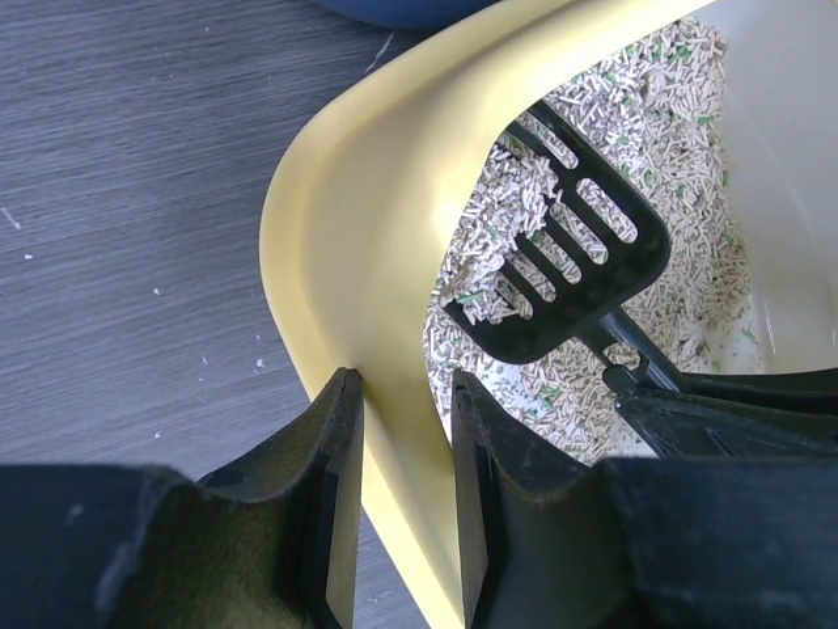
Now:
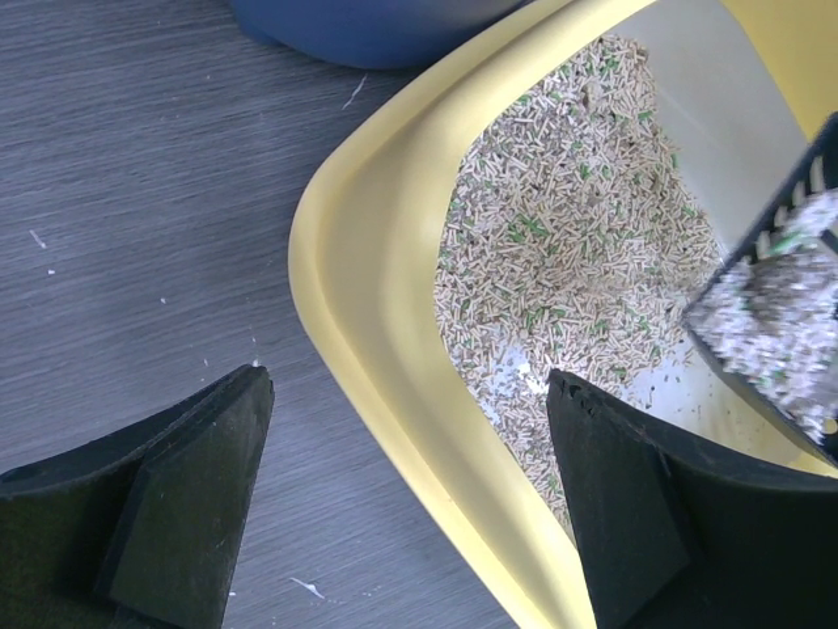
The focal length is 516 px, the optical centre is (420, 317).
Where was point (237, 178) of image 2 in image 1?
[241, 153]
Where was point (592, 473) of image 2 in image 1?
on the gripper
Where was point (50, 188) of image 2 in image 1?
[23, 158]
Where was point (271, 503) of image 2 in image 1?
hidden
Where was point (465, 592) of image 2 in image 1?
hidden
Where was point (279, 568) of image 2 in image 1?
hidden
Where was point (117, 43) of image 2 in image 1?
out of view
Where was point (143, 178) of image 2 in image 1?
[131, 150]
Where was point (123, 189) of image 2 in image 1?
[109, 162]
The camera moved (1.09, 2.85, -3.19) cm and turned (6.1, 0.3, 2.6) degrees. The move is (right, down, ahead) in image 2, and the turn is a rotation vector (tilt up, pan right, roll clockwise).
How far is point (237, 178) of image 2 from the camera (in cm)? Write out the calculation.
Same point in image 1: (241, 153)
Lens distortion: small
With the camera's turn undone = (241, 153) rotated by (-6.1, -0.3, -2.6) degrees = (237, 220)
Shift in y = 220 - 178 = 42 px
Pixels from centre = 220 - 317 = -97 px
Depth = (focal length * move down - pixels from centre * move ahead) / shift = (516 * 2.85 - (-97) * (-3.19)) / 42 = (1470.6 - 309.43) / 42 = 1161.17 / 42 = 27.6 cm
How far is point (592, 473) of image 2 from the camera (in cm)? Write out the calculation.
Same point in image 1: it moves with the camera, so can't triangulate
Depth ~ 11.1 cm
